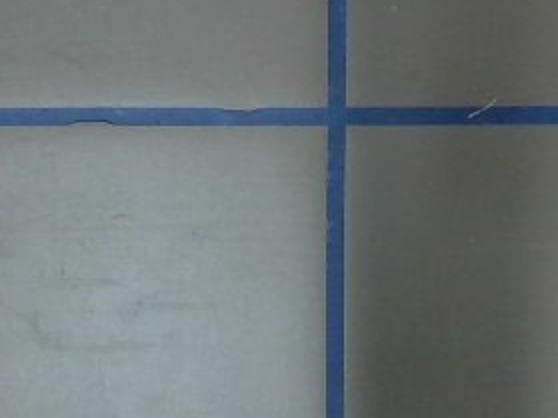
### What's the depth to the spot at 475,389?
About 521 millimeters from the camera.

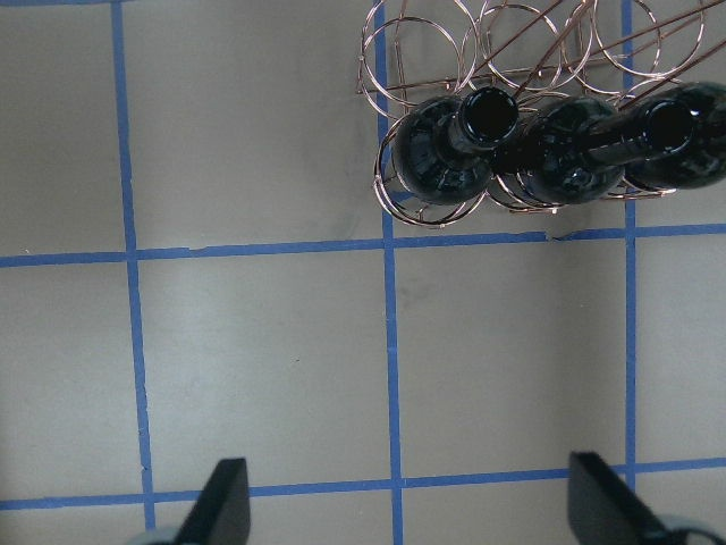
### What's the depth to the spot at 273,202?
About 498 millimeters from the camera.

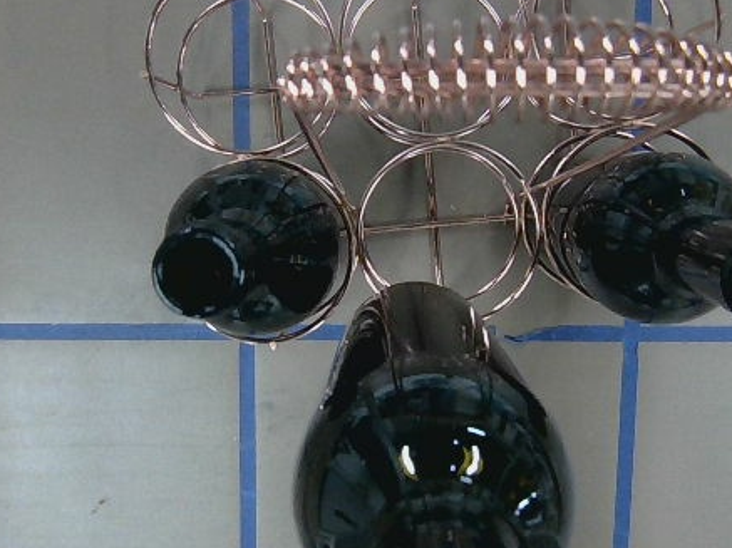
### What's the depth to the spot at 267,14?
About 458 millimeters from the camera.

